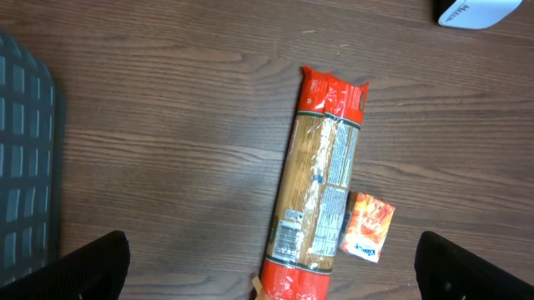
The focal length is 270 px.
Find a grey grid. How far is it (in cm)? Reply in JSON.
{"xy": [27, 82], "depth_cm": 24.4}
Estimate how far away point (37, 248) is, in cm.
26.7
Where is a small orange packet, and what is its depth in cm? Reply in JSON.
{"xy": [370, 212], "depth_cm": 33.3}
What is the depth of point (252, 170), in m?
0.348
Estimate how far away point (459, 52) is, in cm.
39.9
